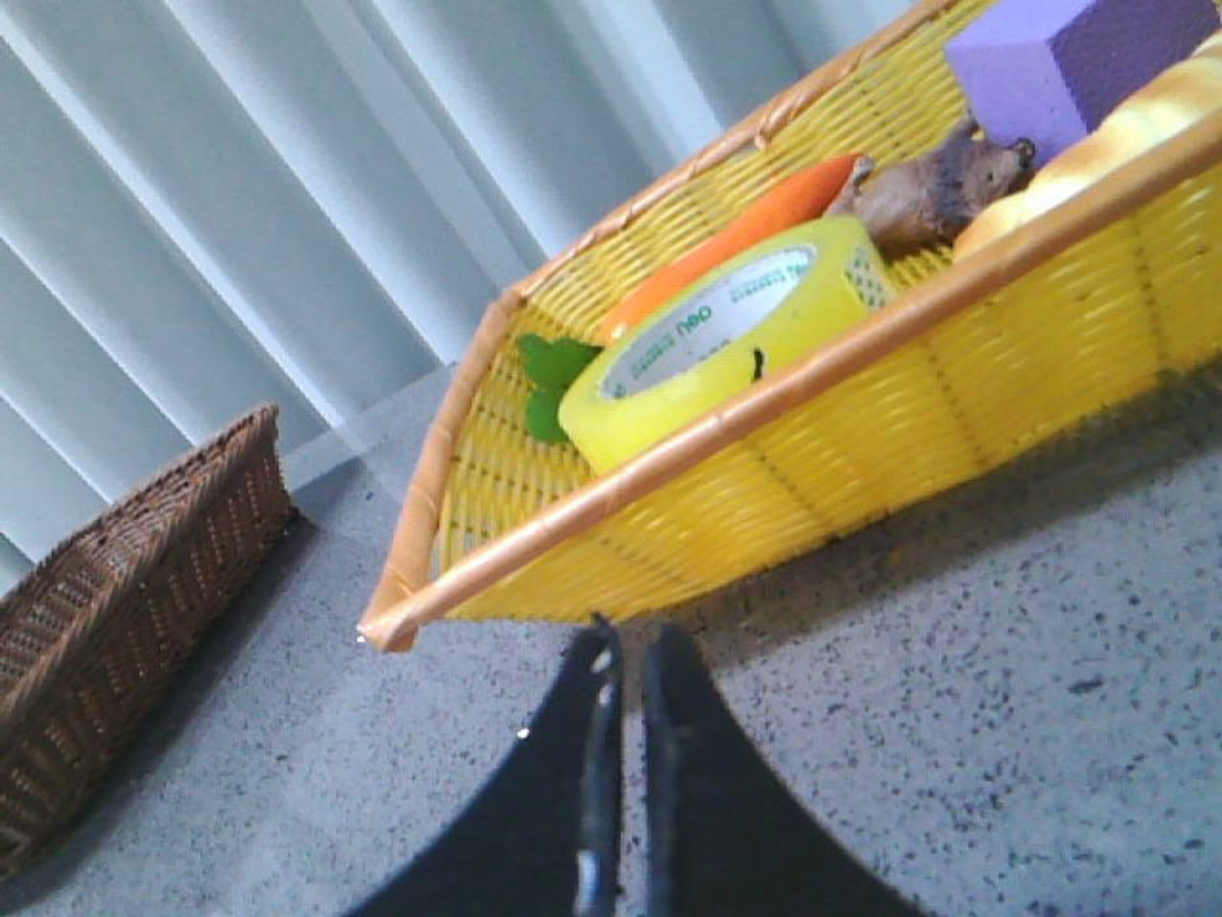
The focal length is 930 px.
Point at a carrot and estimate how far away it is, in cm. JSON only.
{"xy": [736, 230], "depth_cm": 41.4}
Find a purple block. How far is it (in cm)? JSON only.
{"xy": [1070, 58], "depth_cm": 30.9}
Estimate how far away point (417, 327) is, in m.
0.763
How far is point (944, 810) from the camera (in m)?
0.183
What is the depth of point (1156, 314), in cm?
20.7
